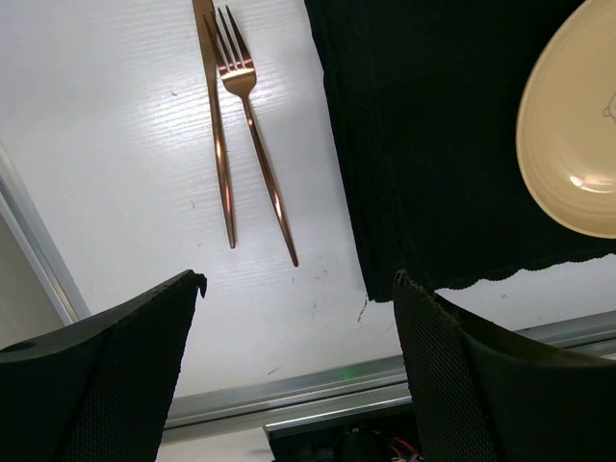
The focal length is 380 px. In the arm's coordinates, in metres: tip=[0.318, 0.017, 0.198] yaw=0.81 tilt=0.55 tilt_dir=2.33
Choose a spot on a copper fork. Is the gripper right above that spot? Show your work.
Copper fork: at (236, 67)
Where the gripper would land: (296, 183)
Error right in the image ≈ -0.045 m
Error up in the image ≈ 0.091 m
Image right, in the arm's axes = (cos(yaw), sin(yaw)) = (cos(0.81), sin(0.81)) = (0.689, 0.724)
Image up, in the arm's axes = (-sin(yaw), cos(yaw)) = (-0.724, 0.689)
Move = error right · image right + error up · image up = -0.045 · (0.689, 0.724) + 0.091 · (-0.724, 0.689) = (-0.097, 0.030) m
New position = tip + move = (0.318, 0.017) + (-0.097, 0.030) = (0.221, 0.047) m
Distance to move = √((-0.097)² + 0.030²) = 0.102 m
Lined up (within 0.02 m)? 0.102 ≥ 0.02, so no
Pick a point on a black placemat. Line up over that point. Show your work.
Black placemat: at (426, 76)
Where the gripper would land: (296, 183)
Error right in the image ≈ 0.102 m
Error up in the image ≈ 0.086 m
Image right, in the arm's axes = (cos(yaw), sin(yaw)) = (cos(0.81), sin(0.81)) = (0.689, 0.724)
Image up, in the arm's axes = (-sin(yaw), cos(yaw)) = (-0.724, 0.689)
Move = error right · image right + error up · image up = 0.102 · (0.689, 0.724) + 0.086 · (-0.724, 0.689) = (0.008, 0.133) m
New position = tip + move = (0.318, 0.017) + (0.008, 0.133) = (0.326, 0.150) m
Distance to move = √(0.008² + 0.133²) = 0.133 m
Lined up to begin with (within 0.02 m)? 0.133 ≥ 0.02, so no
